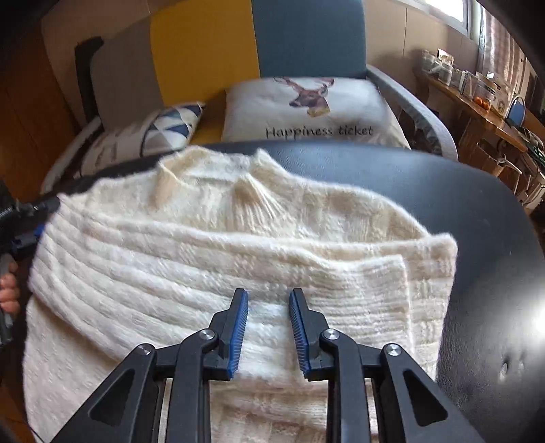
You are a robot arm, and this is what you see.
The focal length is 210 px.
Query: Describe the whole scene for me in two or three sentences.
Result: Two black gripper fingers reach in from the bottom over a cream, textured piece of fabric lying partly folded on a dark table. Behind it is a seat with grey, yellow and blue panels and two cushions, one showing a deer. A hand holding a black device is partly visible at the left edge, and a wooden shelf with jars and other small items is at the upper right.
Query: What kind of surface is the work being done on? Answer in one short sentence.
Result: The work is being done on a dark, shiny tabletop.
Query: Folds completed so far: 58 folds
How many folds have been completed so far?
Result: 58 folds
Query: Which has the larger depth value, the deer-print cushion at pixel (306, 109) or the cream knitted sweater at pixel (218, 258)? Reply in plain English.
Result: The deer-print cushion is the more distant one.
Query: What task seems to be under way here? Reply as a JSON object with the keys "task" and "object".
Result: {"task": "folding or spreading out fabric", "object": "cream textured cloth item"}
